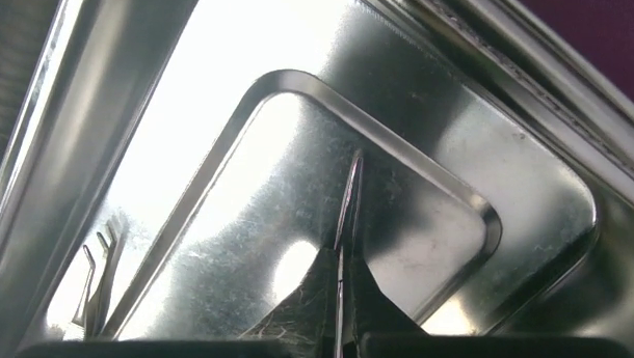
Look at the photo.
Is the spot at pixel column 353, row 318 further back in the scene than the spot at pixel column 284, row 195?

no

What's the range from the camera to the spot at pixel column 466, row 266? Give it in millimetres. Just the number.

152

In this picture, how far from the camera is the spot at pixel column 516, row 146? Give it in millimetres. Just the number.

134

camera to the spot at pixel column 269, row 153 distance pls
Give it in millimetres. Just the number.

143

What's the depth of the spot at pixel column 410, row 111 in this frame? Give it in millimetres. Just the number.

134

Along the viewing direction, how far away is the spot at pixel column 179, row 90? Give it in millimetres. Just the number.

138

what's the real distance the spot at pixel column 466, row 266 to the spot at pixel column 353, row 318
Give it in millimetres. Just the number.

79

